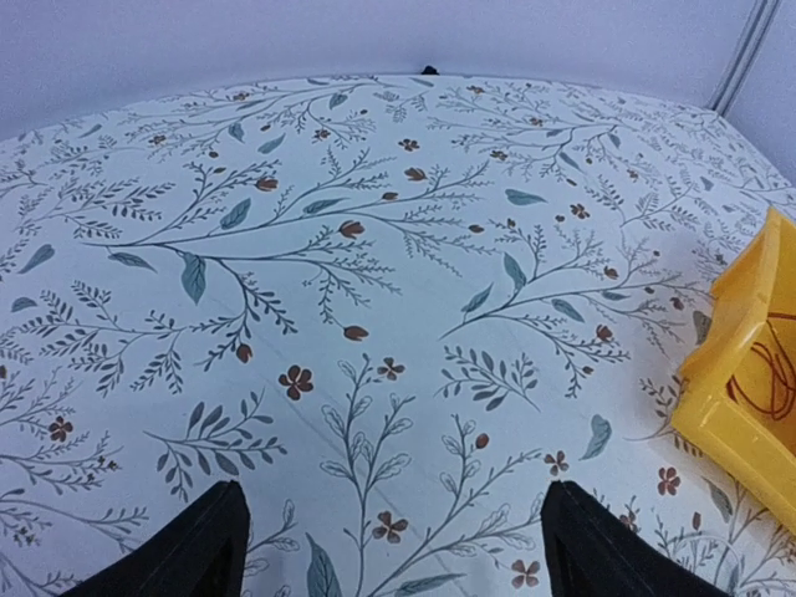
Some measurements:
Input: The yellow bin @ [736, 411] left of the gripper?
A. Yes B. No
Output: B
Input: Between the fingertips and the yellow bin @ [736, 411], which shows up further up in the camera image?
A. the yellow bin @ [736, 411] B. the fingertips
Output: A
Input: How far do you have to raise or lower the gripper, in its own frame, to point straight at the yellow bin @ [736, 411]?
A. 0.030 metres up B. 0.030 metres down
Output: B
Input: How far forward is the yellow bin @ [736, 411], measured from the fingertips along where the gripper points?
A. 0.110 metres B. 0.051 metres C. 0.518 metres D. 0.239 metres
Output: B
